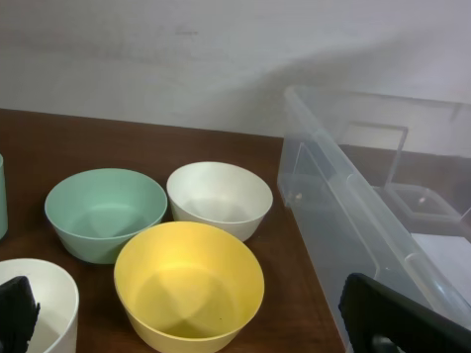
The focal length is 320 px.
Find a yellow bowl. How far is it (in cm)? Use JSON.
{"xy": [187, 270], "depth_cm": 30.7}
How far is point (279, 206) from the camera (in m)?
0.426
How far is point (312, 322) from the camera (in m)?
0.279
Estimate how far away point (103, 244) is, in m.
0.284
